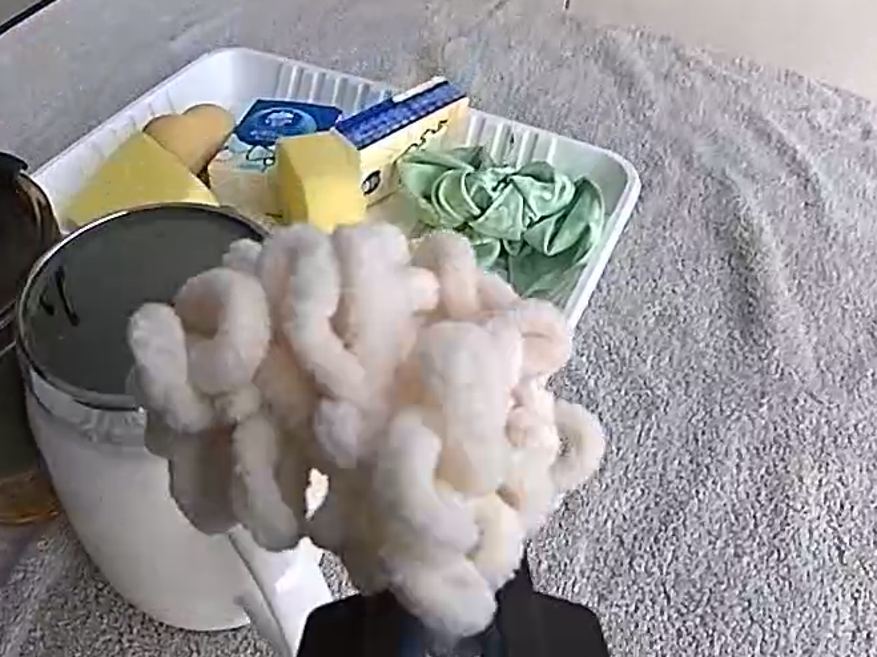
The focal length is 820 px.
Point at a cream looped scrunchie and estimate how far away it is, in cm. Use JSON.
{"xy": [361, 375], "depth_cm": 9.1}
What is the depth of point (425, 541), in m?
0.09
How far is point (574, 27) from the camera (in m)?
0.60
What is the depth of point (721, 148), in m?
0.49
